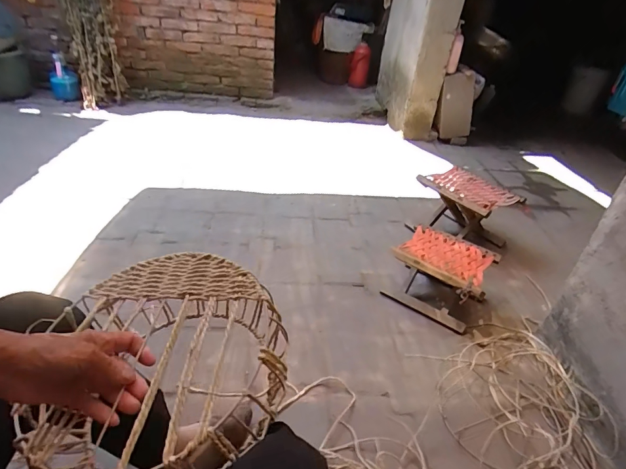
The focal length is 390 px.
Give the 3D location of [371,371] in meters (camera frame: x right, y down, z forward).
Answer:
(0.157, 0.366, 1.041)

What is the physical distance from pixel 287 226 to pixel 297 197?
21.1 centimetres

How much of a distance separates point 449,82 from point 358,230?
139.8cm

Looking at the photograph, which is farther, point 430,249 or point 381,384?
point 430,249

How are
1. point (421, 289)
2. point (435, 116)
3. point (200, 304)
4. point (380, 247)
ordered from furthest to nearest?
point (435, 116) → point (380, 247) → point (421, 289) → point (200, 304)

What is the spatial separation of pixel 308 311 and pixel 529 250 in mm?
1297

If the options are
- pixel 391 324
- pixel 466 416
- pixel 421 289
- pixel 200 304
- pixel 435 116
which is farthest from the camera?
pixel 435 116

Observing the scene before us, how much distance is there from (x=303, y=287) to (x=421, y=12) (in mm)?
1854

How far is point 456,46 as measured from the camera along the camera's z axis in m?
2.303

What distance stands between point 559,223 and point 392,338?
123.7 cm

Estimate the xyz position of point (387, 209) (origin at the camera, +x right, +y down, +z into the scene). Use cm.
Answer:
(33.2, -11.2, 173.7)

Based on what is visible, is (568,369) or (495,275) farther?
(495,275)

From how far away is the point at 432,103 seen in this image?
246.5 centimetres

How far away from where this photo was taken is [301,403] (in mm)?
934

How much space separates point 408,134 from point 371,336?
1.794 m

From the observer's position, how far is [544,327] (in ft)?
3.726

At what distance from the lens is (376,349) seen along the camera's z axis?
3.620 feet

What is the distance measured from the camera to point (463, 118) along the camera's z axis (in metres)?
2.536

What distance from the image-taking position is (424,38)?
2.301 metres

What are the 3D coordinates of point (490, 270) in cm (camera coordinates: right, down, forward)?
(66.1, 13.6, 145.7)

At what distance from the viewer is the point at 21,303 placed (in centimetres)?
53.6

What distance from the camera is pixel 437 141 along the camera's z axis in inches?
103.27
